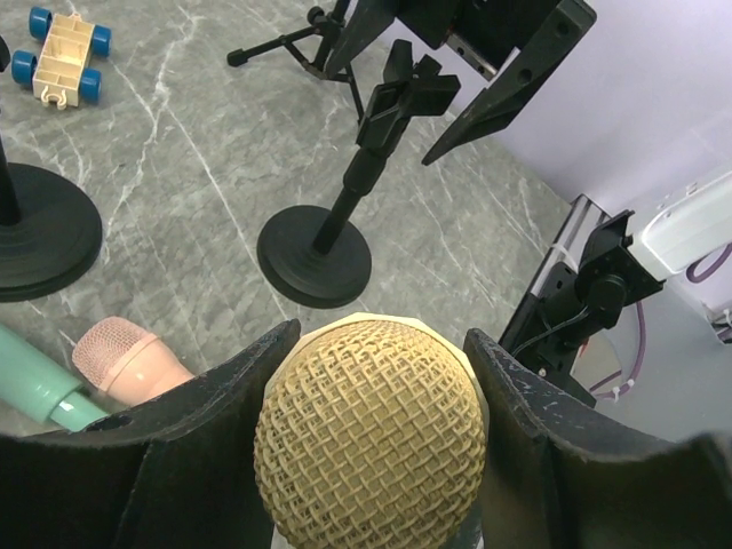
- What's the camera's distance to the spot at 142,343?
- 32.7 centimeters.
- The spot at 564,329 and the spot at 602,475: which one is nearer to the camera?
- The spot at 602,475.
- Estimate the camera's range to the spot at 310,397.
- 9.0 centimeters.
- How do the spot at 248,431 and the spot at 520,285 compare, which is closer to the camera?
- The spot at 248,431.
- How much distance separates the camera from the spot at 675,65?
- 59.6 centimeters.
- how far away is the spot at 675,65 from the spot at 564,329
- 37.9 centimeters.
